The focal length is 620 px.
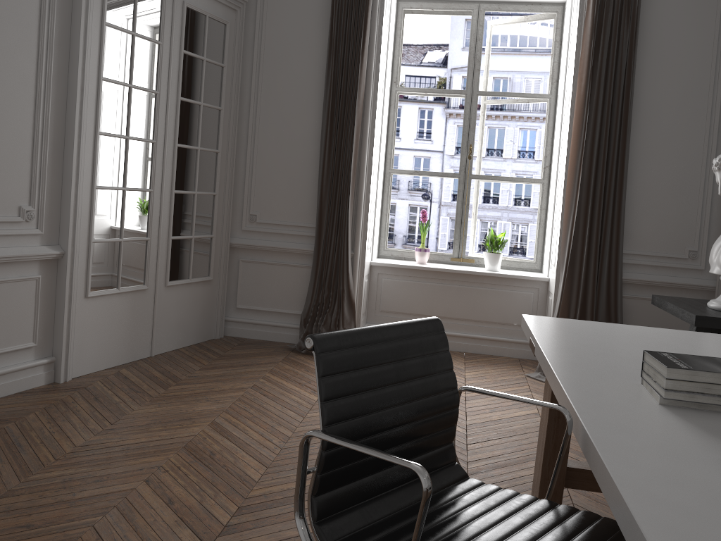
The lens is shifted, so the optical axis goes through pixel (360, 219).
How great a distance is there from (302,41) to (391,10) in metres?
0.83

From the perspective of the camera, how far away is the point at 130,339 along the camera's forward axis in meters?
4.20

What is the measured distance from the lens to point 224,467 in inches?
108

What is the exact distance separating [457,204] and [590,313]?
1.52 metres

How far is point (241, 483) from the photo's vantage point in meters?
2.61

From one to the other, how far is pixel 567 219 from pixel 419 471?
3839 millimetres

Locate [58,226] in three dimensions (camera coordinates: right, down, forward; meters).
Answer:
(-1.78, 0.04, 3.67)

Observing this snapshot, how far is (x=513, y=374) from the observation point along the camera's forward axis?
464 cm

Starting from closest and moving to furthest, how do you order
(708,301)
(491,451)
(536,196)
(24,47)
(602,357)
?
1. (602,357)
2. (491,451)
3. (24,47)
4. (708,301)
5. (536,196)

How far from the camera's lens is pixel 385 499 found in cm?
147

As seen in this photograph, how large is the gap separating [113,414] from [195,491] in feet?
3.21

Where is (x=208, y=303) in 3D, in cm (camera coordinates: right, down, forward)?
(-121, 66, 492)

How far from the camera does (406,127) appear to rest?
8.40 metres

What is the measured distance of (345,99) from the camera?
4924 mm

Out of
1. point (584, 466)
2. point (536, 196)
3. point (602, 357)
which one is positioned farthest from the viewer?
point (536, 196)

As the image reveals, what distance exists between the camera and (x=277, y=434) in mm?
3170

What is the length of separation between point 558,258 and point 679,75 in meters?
1.61

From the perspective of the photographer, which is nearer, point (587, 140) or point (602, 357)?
point (602, 357)

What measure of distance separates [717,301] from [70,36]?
4.02 m

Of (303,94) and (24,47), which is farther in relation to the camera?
(303,94)

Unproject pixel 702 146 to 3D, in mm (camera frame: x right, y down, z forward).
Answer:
(2514, -537, 4577)

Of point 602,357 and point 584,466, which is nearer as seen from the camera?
point 602,357

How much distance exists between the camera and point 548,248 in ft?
16.9
